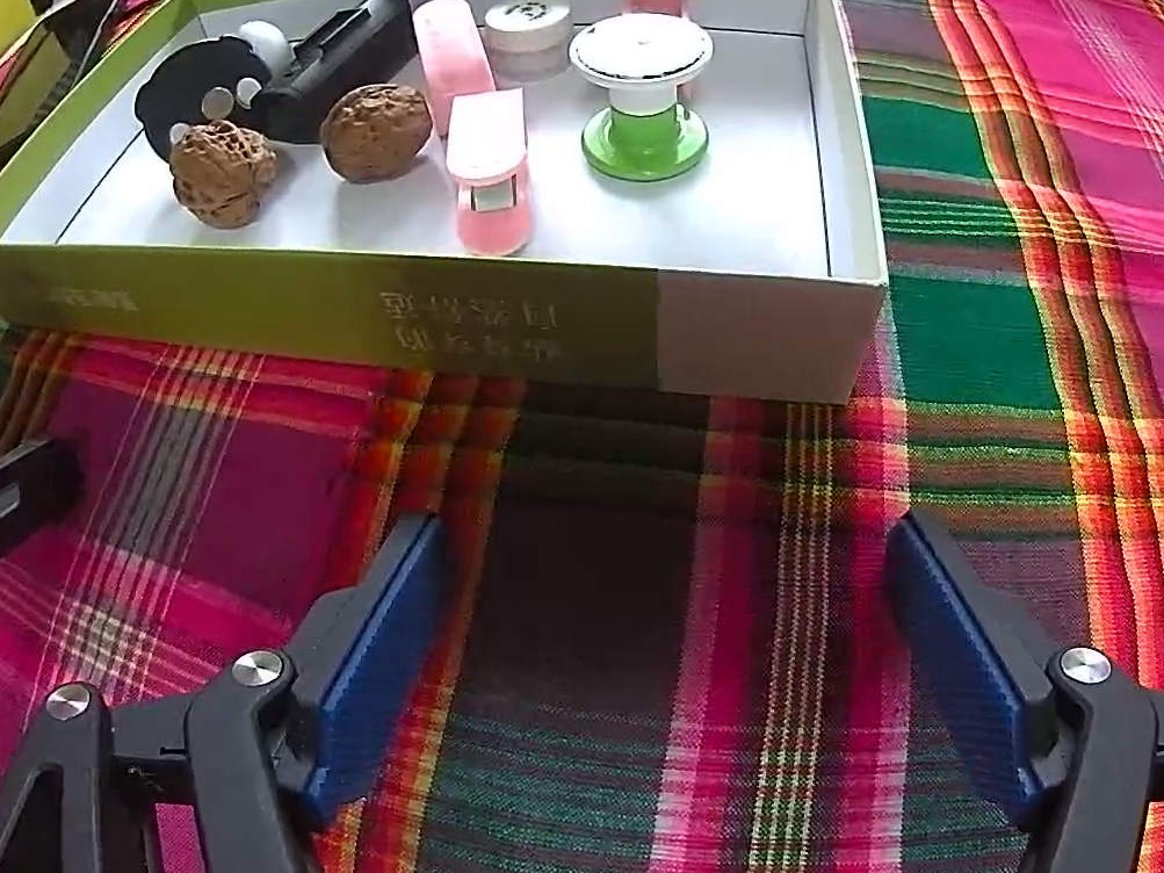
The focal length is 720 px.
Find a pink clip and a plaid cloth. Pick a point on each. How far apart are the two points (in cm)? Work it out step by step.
Pink clip: at (491, 123), depth ≈ 15.6 cm
Plaid cloth: at (671, 815), depth ≈ 9.4 cm
Offset across the image ≈ 13.0 cm
Depth offset = 15.6 - 9.4 = 6.2 cm
Total distance = √(offset across the image² + depth offset²) = √(13.0² + 6.2²) = 14.4 cm
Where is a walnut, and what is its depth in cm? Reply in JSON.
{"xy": [375, 134], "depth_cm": 16.4}
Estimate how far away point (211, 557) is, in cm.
11.8
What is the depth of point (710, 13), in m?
0.215
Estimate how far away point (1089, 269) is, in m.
0.161
